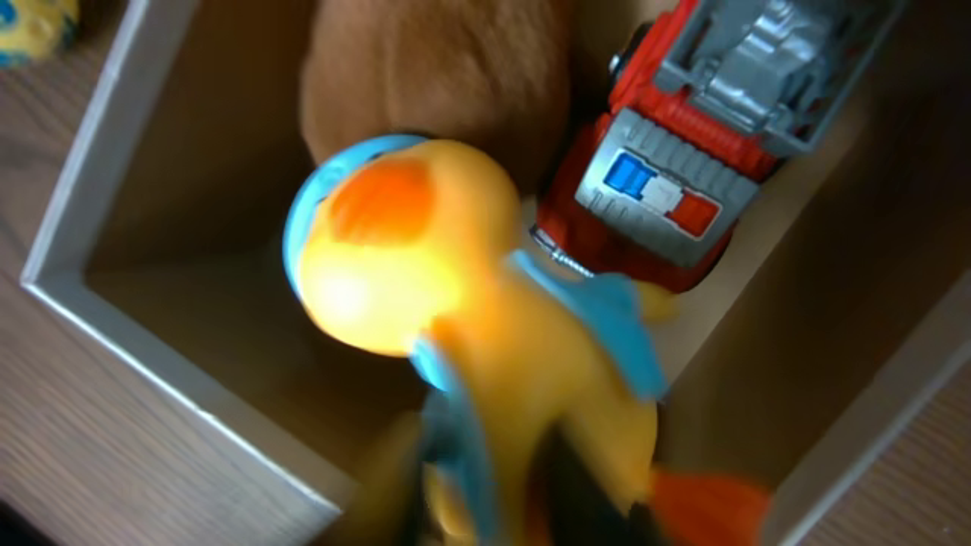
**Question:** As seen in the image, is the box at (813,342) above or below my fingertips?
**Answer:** Above

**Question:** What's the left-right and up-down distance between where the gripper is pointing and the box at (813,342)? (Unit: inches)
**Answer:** Right by 3.4 inches / up by 0.1 inches

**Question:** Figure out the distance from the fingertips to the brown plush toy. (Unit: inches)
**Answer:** 3.5 inches

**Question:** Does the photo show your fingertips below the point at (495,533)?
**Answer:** No

